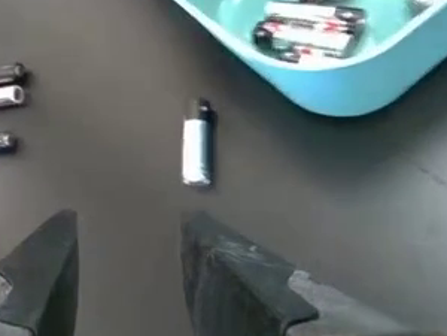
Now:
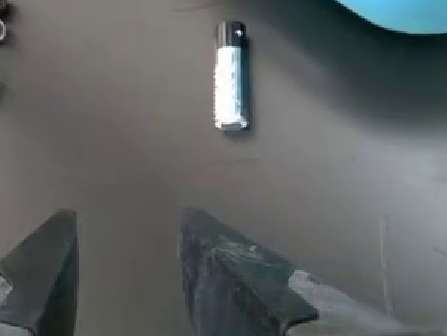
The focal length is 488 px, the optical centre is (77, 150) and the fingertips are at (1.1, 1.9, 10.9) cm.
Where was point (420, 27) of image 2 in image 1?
[342, 112]
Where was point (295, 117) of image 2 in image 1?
[247, 174]
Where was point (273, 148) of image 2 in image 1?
[231, 199]
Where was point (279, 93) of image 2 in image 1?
[234, 155]
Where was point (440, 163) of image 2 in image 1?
[351, 213]
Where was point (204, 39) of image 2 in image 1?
[178, 110]
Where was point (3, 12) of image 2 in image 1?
[22, 79]
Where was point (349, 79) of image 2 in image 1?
[288, 147]
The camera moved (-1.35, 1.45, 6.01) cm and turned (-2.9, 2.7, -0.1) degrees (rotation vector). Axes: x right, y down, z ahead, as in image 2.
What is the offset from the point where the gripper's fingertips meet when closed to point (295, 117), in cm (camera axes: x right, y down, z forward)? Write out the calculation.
Same point in image 1: (247, 174)
Lens distortion: small
Corrected for the turn = (247, 174) rotated by (2.9, -2.7, 0.1) degrees = (221, 149)
Parallax in x = 221 − 295 = -74 px
Pixels from centre = 221 − 77 = 144 px
Depth = (focal length × move right − pixels from centre × move ahead) ÷ parallax = (488 × (-1.35) − 144 × 6.01) ÷ (-74) = (-658.8 − 865.44) ÷ (-74) = -1524.24 ÷ (-74) = 20.6 cm
Right of the camera = (x − centre x) × depth ÷ focal length = (295 − 77) × 20.6 ÷ 488 = 9.2 cm
Down from the camera = (y − centre y) × depth ÷ focal length = (117 − 150) × 20.6 ÷ 488 = -1.4 cm
From the fingertips = (right, down, depth) − fingertips = (9.2, -1.4, 20.6) − (1.1, 1.9, 10.9) = (8.1, -3.3, 9.7) cm
If I closed now, would that point be between the fingertips? no
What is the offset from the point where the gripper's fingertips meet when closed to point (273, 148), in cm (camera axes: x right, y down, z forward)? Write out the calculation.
Same point in image 1: (231, 199)
Lens distortion: small
Corrected for the turn = (231, 199) rotated by (2.9, -2.7, 0.1) degrees = (205, 174)
Parallax in x = 205 − 273 = -68 px
Pixels from centre = 205 − 77 = 128 px
Depth = (focal length × move right − pixels from centre × move ahead) ÷ parallax = (488 × (-1.35) − 128 × 6.01) ÷ (-68) = (-658.8 − 769.28) ÷ (-68) = -1428.08 ÷ (-68) = 21.0 cm
Right of the camera = (x − centre x) × depth ÷ focal length = (273 − 77) × 21.0 ÷ 488 = 8.4 cm
Down from the camera = (y − centre y) × depth ÷ focal length = (148 − 150) × 21.0 ÷ 488 = -0.1 cm
From the fingertips = (right, down, depth) − fingertips = (8.4, -0.1, 21.0) − (1.1, 1.9, 10.9) = (7.3, -2.0, 10.1) cm
If I closed now, would that point be between the fingertips? no
